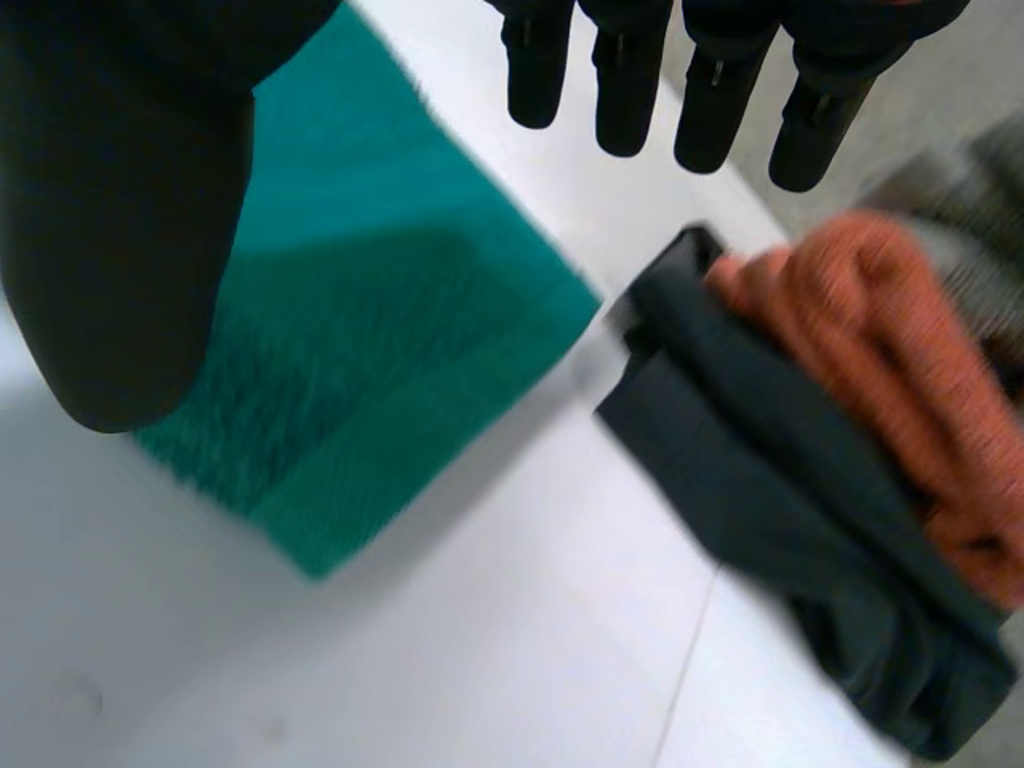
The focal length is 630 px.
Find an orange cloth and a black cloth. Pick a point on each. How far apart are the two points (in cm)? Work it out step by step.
Orange cloth: pixel (852, 300), depth ≈ 23.1 cm
Black cloth: pixel (780, 487), depth ≈ 24.7 cm
Offset in the image plane ≈ 7.5 cm
Depth offset = 24.7 − 23.1 = 1.6 cm
Total distance = √(offset in the image plane² + depth offset²) = √(7.5² + 1.6²) = 7.7 cm
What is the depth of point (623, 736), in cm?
17.9
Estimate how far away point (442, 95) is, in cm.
29.6
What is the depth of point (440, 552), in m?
0.170
